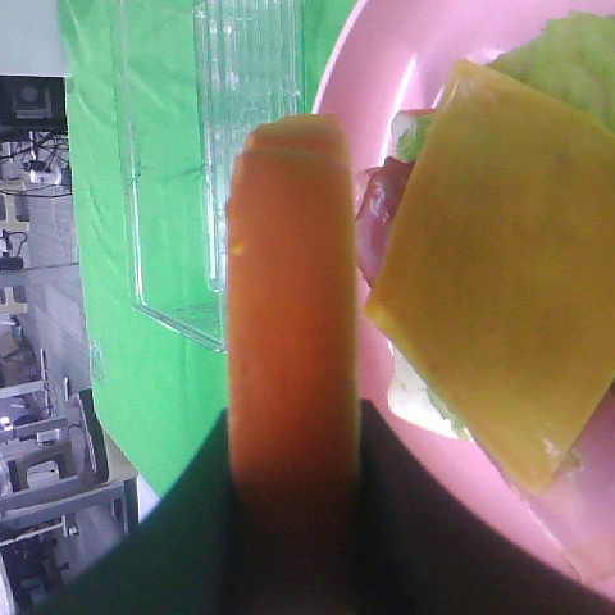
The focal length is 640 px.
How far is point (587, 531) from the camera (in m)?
0.158
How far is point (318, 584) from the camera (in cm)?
8.4
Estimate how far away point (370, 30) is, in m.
0.222
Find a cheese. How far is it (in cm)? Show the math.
Location: (542, 242)
Edge pixels: (434, 390), (598, 121)
Span in pixels = sqrt((598 - 434)**2 + (390 - 121)**2) = 315 px
Physical span ~ 8.6 cm
Distance = focal length * physical span / span in pixels = 640 * 8.6 / 315 = 17.5 cm
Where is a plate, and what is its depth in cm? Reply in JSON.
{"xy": [396, 50], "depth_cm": 22.5}
